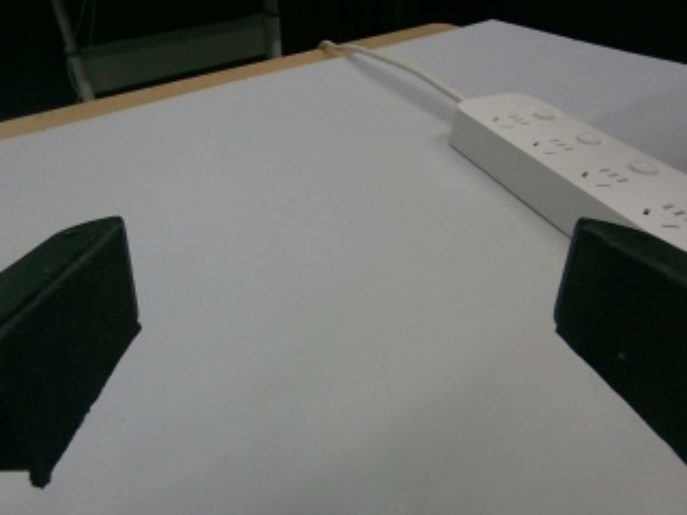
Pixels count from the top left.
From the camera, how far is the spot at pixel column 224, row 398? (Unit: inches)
7.8 in.
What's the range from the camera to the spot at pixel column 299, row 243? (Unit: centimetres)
Approximately 28.2 cm.
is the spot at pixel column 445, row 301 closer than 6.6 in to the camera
No.
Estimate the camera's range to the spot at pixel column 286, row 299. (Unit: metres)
Roughly 0.245 m from the viewpoint.
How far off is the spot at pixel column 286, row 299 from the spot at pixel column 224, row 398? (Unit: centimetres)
approx 6.4 cm
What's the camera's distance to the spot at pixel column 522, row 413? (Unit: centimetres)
Estimated at 19.6 cm.
